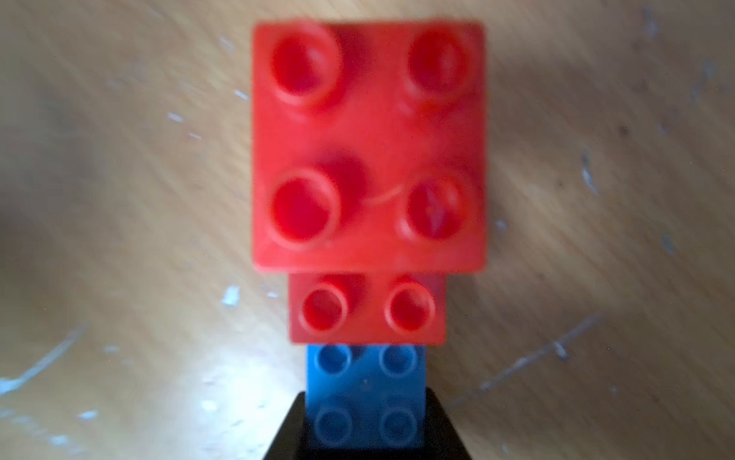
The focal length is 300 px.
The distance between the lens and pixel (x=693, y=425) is 10 cm.
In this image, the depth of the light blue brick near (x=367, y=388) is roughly 7 cm.
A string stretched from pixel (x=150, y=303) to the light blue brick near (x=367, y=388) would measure 9 cm.
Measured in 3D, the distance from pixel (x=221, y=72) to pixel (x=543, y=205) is 12 cm.
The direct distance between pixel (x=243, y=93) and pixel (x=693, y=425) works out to 18 cm.
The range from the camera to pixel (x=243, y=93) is 11 cm.
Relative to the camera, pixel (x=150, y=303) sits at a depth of 11 cm.
